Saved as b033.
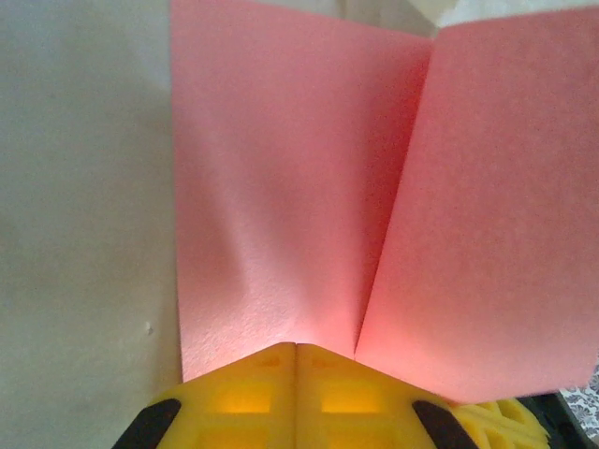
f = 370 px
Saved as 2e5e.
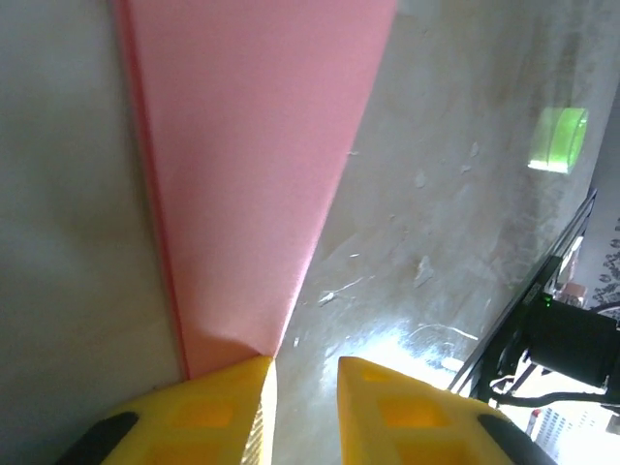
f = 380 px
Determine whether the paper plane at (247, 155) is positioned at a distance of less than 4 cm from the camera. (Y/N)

N

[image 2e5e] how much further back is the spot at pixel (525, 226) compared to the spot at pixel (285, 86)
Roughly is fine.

19 cm

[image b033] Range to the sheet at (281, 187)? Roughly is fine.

7 cm

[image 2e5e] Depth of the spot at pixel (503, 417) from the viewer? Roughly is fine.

6 cm

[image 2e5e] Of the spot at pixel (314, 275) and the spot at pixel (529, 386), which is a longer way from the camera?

the spot at pixel (529, 386)

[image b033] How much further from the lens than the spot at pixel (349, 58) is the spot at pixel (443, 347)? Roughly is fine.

3 cm

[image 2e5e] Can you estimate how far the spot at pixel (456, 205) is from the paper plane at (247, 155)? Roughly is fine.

12 cm

